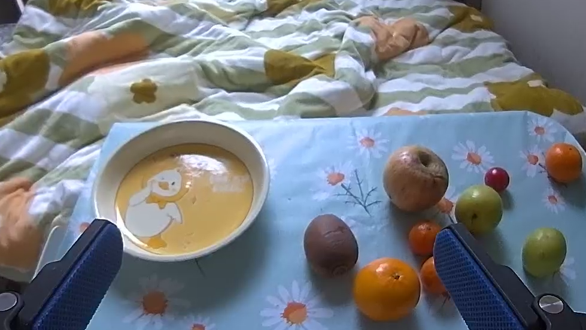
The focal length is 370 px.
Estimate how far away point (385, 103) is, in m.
0.82
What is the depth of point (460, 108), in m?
0.72
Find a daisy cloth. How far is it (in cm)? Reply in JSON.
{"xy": [235, 327], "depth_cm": 28.8}
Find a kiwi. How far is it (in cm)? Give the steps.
Position in the image: (331, 246)
Endpoints: (304, 249), (357, 242)
Span in pixels = sqrt((357 - 304)^2 + (249 - 242)^2) = 53 px
True span ≈ 4.9 cm
Distance from the camera = focal length * true span / span in pixels = 370 * 4.9 / 53 = 34.2 cm
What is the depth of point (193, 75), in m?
0.85
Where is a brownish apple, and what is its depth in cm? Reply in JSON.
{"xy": [415, 169], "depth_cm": 34.6}
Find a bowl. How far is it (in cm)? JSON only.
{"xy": [182, 190], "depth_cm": 40.2}
